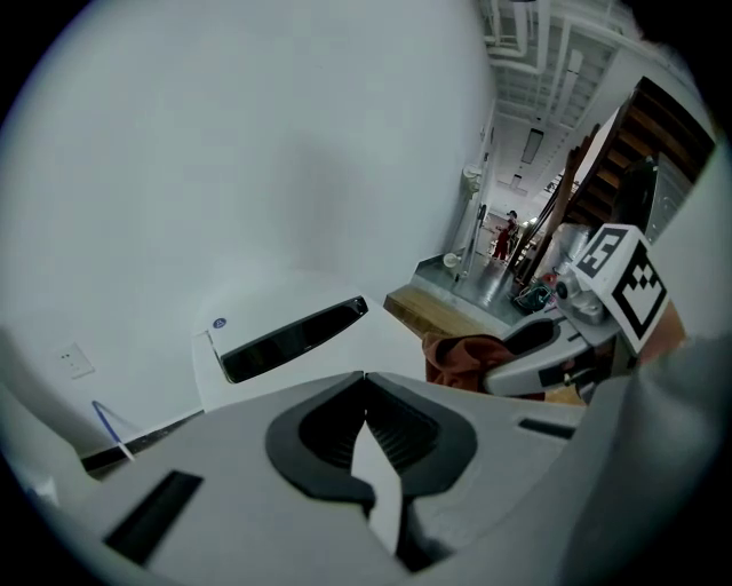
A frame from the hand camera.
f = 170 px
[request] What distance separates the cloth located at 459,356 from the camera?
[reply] 14.4 cm
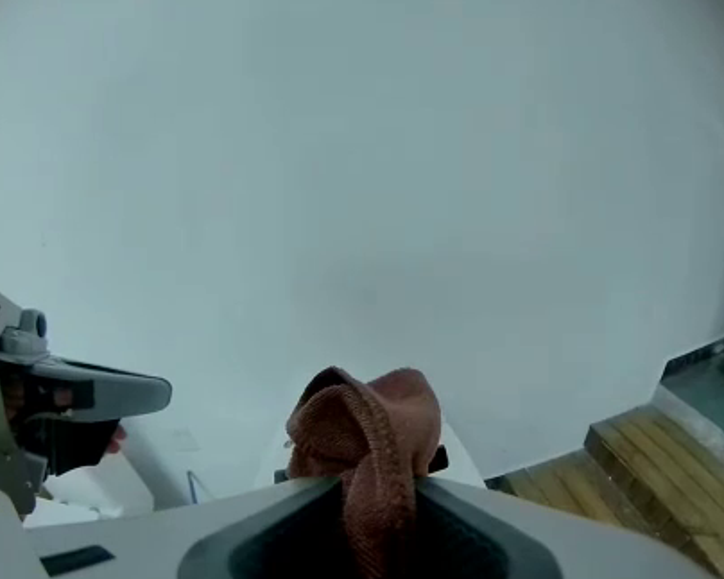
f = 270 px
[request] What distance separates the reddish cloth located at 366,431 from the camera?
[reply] 9.2 cm
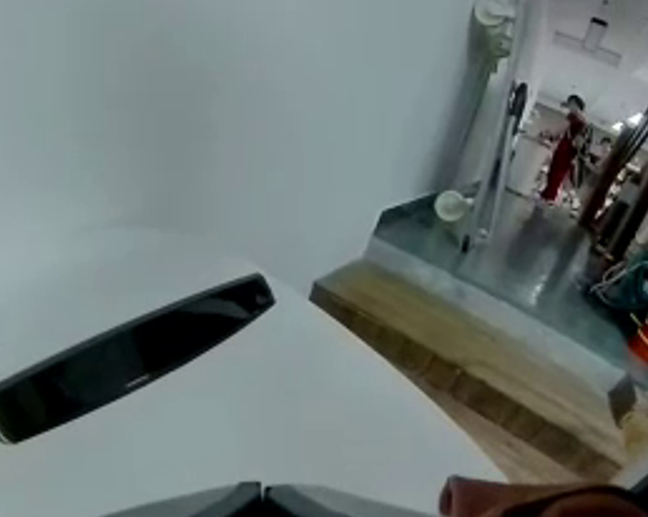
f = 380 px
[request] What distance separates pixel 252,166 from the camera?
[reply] 65.1 cm
